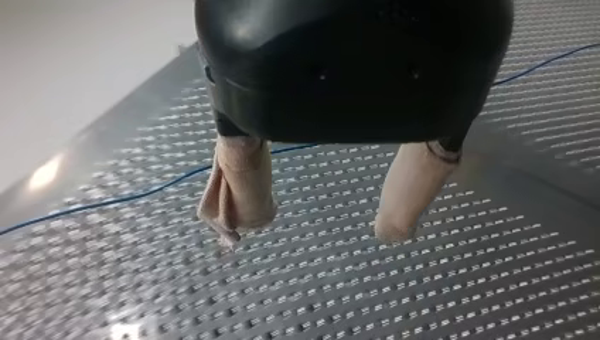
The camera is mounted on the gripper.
The point at (583, 114) has a depth from the camera of 60.5 cm.
Between the point at (454, 199) and the point at (395, 313), the one lying at greater depth is the point at (454, 199).
Relative to the camera, the point at (85, 153) sits at a depth of 45.1 cm.
The distance from the point at (159, 231) to the point at (85, 153) is 12.6 cm.
The image puts the point at (159, 231) at a depth of 40.9 cm.
In camera coordinates, the point at (405, 250) has a depth of 43.5 cm.
